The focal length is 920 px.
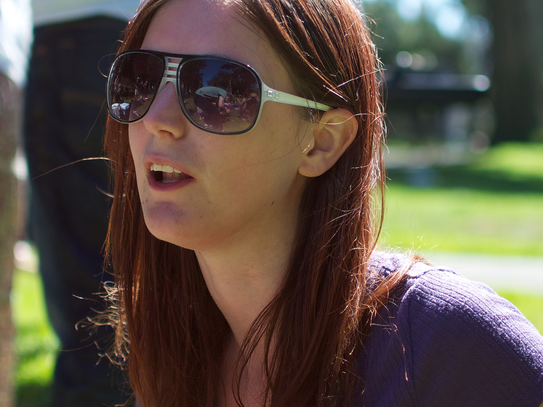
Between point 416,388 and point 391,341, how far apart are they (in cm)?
7

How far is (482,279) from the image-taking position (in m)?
6.21

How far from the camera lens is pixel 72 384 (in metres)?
2.09

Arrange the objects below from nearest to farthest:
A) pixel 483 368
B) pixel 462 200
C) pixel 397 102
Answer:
1. pixel 483 368
2. pixel 397 102
3. pixel 462 200

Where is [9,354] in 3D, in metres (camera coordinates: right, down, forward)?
(-0.85, 0.49, 2.97)

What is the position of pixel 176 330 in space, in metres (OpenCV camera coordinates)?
(-0.15, 0.20, 1.48)

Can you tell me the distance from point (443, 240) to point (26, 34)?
552cm

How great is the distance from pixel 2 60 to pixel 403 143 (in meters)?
29.9

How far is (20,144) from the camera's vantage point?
2986 mm

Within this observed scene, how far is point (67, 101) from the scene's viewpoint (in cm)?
210

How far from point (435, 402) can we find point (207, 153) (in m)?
0.45

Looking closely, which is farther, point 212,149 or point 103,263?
point 103,263

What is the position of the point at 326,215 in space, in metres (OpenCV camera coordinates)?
(0.08, 0.02, 1.33)

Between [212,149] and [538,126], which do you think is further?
[538,126]

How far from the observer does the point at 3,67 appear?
287 cm

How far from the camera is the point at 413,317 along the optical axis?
4.12 feet

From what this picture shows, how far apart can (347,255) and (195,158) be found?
10.1 inches

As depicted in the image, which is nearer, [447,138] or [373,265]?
[373,265]

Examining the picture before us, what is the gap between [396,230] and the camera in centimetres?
836

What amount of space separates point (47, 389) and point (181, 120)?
264 cm

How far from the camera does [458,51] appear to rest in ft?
185

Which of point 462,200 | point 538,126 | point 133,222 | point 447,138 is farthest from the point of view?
point 447,138

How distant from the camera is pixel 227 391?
1.46m
